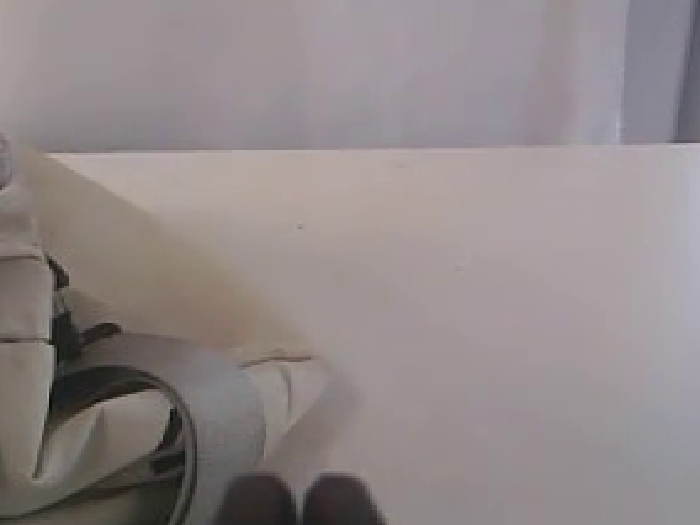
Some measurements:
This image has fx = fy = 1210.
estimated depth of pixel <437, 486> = 0.46 meters
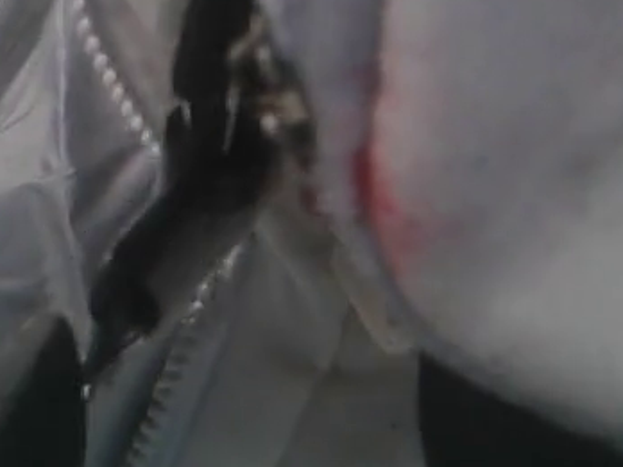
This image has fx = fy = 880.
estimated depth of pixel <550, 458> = 0.08 meters
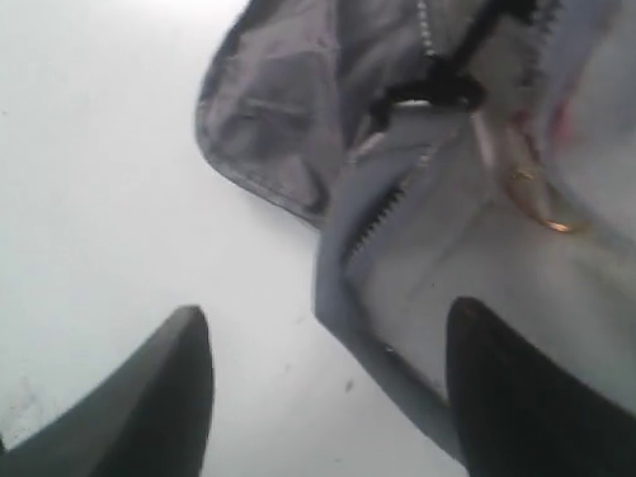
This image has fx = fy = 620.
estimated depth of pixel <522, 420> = 0.08 meters
